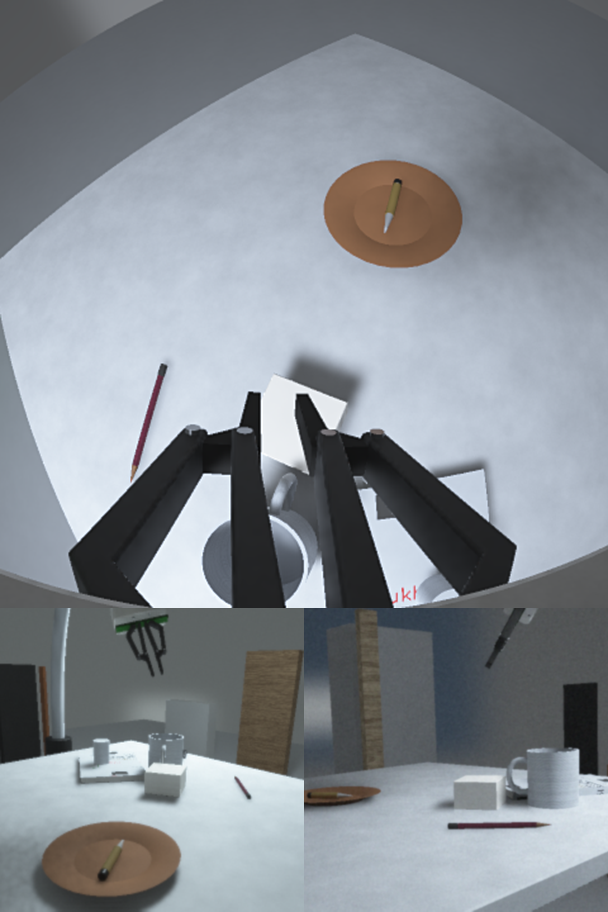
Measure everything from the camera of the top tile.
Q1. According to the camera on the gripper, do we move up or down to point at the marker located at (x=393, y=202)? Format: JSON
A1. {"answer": "up"}

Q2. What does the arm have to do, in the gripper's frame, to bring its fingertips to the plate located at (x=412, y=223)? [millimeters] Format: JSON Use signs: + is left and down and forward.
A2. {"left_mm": -187, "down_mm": -117, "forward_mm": 313}

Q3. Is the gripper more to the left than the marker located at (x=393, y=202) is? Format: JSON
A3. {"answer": true}

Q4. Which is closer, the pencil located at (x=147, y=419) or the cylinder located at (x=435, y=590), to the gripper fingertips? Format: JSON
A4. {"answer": "cylinder"}

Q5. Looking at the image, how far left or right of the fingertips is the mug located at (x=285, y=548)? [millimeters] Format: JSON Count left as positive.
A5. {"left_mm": -18}

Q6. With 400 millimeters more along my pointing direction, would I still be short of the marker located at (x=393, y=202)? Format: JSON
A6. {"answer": false}

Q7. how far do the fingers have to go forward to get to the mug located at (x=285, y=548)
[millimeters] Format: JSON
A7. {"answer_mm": 152}

